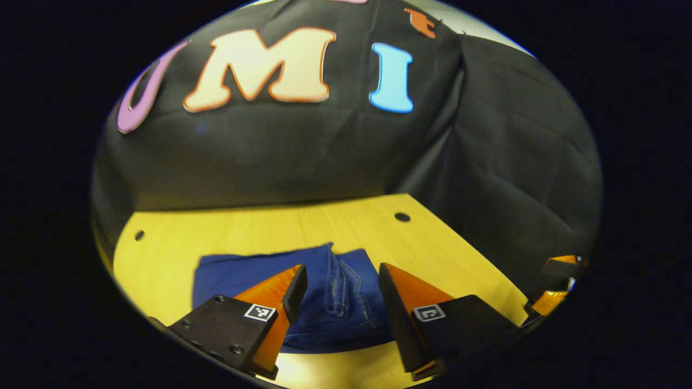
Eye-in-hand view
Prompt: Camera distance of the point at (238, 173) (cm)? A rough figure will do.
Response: It's about 37 cm away.

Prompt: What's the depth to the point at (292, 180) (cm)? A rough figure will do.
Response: Depth: 44 cm.

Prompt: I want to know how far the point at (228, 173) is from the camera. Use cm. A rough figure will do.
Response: 35 cm or so.

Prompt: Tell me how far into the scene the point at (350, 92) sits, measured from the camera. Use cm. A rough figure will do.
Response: Roughly 35 cm.

